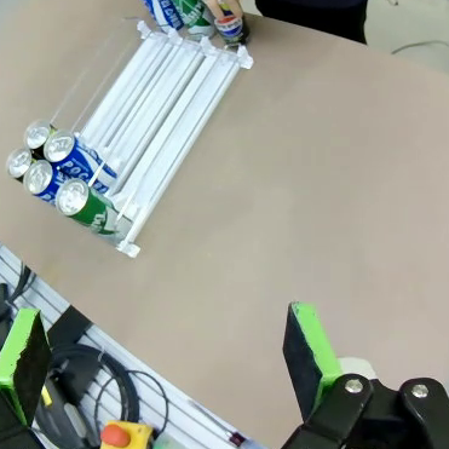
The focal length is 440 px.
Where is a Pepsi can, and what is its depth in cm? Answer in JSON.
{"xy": [76, 160], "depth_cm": 62.1}
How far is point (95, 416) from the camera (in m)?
0.726
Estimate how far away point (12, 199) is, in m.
0.807
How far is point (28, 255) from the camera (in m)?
0.741
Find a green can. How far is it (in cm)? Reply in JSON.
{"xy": [76, 201], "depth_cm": 56.1}
